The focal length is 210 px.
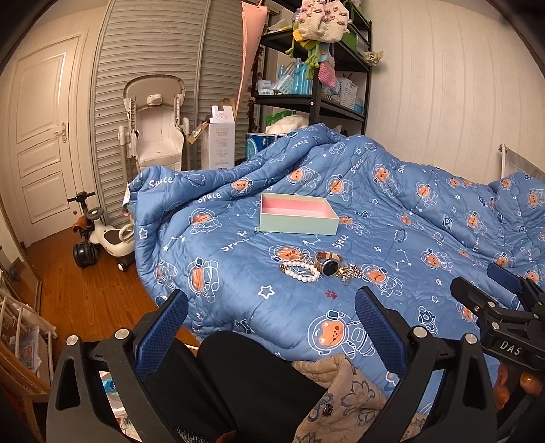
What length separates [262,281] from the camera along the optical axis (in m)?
0.356

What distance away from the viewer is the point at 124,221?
1390 mm

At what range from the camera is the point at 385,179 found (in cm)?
68.6

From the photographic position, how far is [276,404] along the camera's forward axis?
20.4 cm

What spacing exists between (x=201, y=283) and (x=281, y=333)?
19.8 cm

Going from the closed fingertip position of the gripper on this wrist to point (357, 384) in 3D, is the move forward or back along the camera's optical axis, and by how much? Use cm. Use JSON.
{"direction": "forward", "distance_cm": 4.6}

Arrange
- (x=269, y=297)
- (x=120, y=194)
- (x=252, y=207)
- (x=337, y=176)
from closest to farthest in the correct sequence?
(x=269, y=297), (x=252, y=207), (x=337, y=176), (x=120, y=194)

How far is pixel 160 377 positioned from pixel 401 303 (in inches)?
16.89

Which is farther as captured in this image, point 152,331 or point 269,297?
point 269,297

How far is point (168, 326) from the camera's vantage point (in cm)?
8.3

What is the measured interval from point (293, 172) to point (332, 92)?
2.682 feet

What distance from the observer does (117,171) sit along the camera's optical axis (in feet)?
3.955

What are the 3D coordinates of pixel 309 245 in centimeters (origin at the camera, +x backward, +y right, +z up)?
(-47.9, 8.6, -3.8)

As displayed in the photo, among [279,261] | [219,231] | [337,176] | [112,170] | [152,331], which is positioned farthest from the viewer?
[112,170]

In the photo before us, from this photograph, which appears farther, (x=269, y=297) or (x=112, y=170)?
(x=112, y=170)

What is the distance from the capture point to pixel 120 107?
1.003m

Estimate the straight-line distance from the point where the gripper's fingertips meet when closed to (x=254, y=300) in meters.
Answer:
0.213

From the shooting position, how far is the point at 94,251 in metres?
1.085

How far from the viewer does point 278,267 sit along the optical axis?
39.5 cm

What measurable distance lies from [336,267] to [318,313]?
0.405 ft

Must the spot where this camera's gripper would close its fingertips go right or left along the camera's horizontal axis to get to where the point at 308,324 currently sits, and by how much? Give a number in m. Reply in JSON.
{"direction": "right", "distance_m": 0.055}

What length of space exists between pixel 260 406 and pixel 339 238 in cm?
42.4

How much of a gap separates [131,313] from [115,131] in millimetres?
1226

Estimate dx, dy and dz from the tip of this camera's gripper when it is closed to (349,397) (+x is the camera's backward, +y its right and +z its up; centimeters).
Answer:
(-3.0, 8.4, -14.7)

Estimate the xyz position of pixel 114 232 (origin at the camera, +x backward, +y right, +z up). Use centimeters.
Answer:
(-116.5, -110.8, -1.9)

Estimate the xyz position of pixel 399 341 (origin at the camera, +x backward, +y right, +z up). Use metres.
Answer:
(-0.061, 0.049, -0.043)
